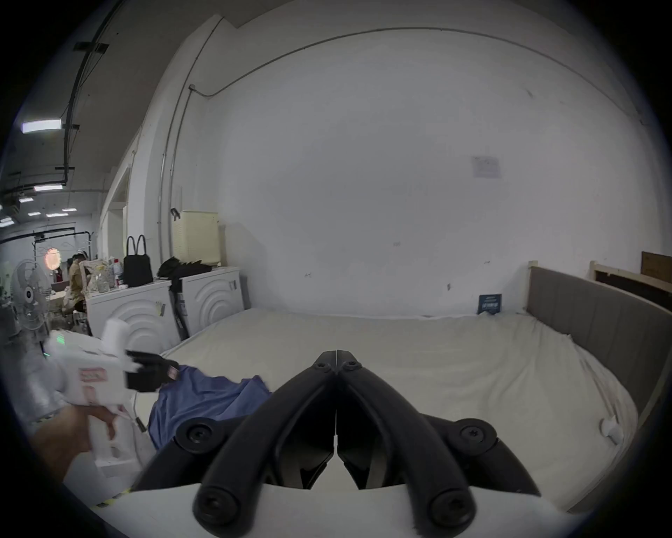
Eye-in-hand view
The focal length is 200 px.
Q: Could you estimate how far the spot at (432, 291) is from the camera?
(A) 258 centimeters (B) 119 centimeters
A: (B) 119 centimeters
Q: Could you estimate how far the spot at (341, 208) is from the camera?
(A) 283 centimeters (B) 132 centimeters
A: (B) 132 centimeters
Q: Could you estimate how far the spot at (214, 260) is from the camera?
(A) 640 centimeters (B) 154 centimeters (C) 248 centimeters (D) 398 centimeters
A: (B) 154 centimeters
Q: Could you estimate how far the spot at (471, 255) is from the camera?
(A) 75 centimeters (B) 157 centimeters (C) 108 centimeters
A: (C) 108 centimeters
Q: Could you estimate how far the spot at (233, 131) is from the camera?
(A) 157 centimeters (B) 73 centimeters (C) 337 centimeters
A: (A) 157 centimeters
Q: Could you estimate how far the spot at (222, 229) is from the camera?
(A) 172 centimeters (B) 98 centimeters
A: (A) 172 centimeters
Q: depth of the spot at (372, 316)
(A) 14 centimeters (B) 60 centimeters (C) 124 centimeters (D) 29 centimeters
A: (C) 124 centimeters
Q: Any idea how far the spot at (432, 291) is from the spot at (233, 131)?
(A) 470 centimeters (B) 236 centimeters
A: (B) 236 centimeters
